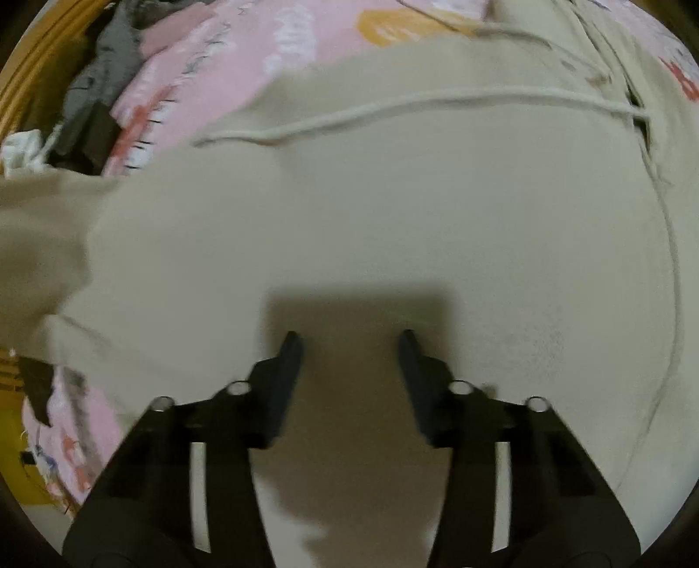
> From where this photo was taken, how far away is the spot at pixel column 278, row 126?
164 mm
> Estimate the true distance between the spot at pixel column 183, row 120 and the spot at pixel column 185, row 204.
120 mm
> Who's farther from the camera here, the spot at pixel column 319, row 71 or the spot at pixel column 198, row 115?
the spot at pixel column 198, row 115
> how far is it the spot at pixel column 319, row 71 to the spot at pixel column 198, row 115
127 mm
